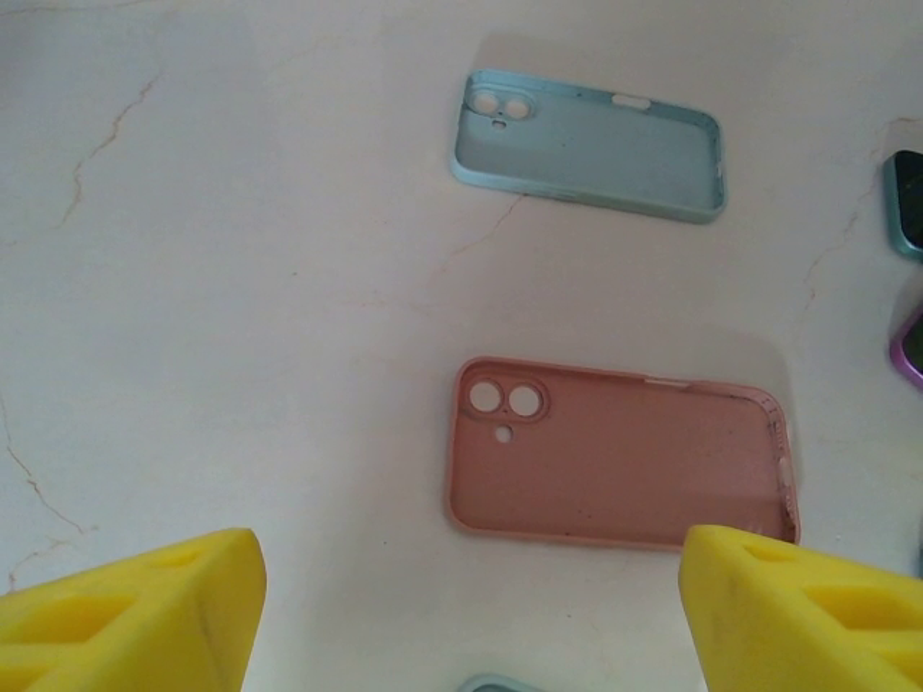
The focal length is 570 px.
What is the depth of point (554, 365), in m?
0.255
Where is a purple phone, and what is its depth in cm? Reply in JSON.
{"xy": [902, 339], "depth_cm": 27.8}
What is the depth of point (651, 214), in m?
0.300
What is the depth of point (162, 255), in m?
0.264
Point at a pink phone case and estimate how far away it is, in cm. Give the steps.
Location: (574, 454)
Edges: (450, 443), (792, 474)
Size in pixels = sqrt((792 - 450)^2 + (474 - 443)^2) = 343 px
Real size: about 15.3 cm
Distance from the camera = focal length * real size / size in pixels = 570 * 15.3 / 343 = 25.4 cm
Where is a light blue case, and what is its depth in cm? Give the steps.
Location: (540, 137)
Edges: (458, 122), (721, 169)
Size in pixels = sqrt((721 - 458)^2 + (169 - 122)^2) = 267 px
Real size: about 14.9 cm
Distance from the camera = focal length * real size / size in pixels = 570 * 14.9 / 267 = 31.8 cm
